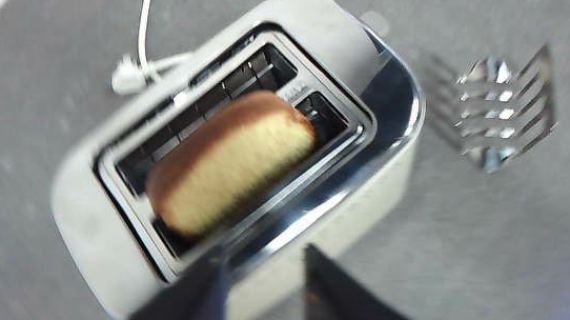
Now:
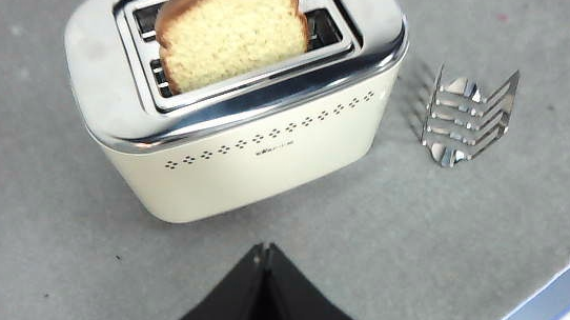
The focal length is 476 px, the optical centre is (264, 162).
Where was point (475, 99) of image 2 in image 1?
[503, 79]
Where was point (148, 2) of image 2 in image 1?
[127, 147]
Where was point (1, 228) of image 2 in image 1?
out of view
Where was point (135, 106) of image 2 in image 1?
[151, 279]
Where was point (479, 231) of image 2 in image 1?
[554, 234]
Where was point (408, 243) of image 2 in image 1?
[482, 272]
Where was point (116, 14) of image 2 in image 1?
[97, 170]
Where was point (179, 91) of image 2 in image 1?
[191, 244]
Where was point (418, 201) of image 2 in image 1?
[477, 221]
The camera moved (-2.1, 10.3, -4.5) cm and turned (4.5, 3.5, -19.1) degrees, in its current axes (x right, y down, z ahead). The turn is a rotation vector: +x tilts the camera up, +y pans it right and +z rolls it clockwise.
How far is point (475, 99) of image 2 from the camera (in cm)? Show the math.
Match in image 1: (503, 79)
Lens distortion: small
With the camera's turn undone = (503, 79) rotated by (-4.5, -3.5, 19.1) degrees = (475, 193)
Parallax in y = 193 - 99 = 94 px
Pixels from centre = 193 - 162 = 31 px
Depth = (focal length * move down - pixels from centre * move ahead) / parallax = (476 * 10.3 - 31 * (-4.5)) / 94 = (4902.8 - (-139.5)) / 94 = 5042.3 / 94 = 53.6 cm
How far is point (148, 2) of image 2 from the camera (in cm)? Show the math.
Match in image 1: (127, 147)
Lens distortion: small
With the camera's turn undone = (127, 147) rotated by (-4.5, -3.5, 19.1) degrees = (102, 134)
Parallax in y = 134 - 2 = 132 px
Pixels from centre = 134 - 162 = -28 px
Depth = (focal length * move down - pixels from centre * move ahead) / parallax = (476 * 10.3 - (-28) * (-4.5)) / 132 = (4902.8 - 126) / 132 = 4776.8 / 132 = 36.2 cm
